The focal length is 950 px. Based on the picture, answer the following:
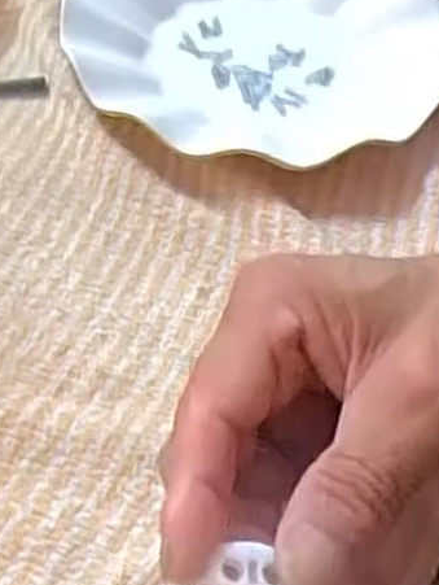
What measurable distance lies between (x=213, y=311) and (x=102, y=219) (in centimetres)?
6.3

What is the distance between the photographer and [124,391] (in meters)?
0.340

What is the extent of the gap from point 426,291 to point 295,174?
0.130 meters

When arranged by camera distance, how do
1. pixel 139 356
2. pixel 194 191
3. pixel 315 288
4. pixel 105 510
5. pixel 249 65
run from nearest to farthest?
pixel 315 288, pixel 105 510, pixel 139 356, pixel 194 191, pixel 249 65

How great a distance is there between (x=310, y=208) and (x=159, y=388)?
10.4 cm

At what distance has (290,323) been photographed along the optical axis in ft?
0.857

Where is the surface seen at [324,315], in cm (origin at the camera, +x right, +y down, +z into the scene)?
(2.8, 0.6, 26.2)

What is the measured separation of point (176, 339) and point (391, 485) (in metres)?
0.124

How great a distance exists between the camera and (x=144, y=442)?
0.327m

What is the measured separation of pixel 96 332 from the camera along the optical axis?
1.163 ft

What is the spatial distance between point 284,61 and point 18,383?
0.687 feet

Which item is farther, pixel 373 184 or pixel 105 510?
pixel 373 184

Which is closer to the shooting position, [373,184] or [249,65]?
[373,184]

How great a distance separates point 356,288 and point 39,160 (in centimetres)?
19.2

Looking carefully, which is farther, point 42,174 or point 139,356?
point 42,174

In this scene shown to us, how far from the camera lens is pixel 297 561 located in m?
0.245

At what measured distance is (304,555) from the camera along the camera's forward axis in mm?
246

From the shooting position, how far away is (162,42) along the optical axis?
459mm

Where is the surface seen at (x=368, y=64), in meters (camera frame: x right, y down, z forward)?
(0.070, -0.108, 0.447)

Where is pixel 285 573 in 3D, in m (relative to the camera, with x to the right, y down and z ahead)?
(0.015, 0.067, 0.245)

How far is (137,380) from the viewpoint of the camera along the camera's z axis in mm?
343

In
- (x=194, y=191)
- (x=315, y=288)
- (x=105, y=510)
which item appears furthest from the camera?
(x=194, y=191)

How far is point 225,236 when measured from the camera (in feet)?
1.266
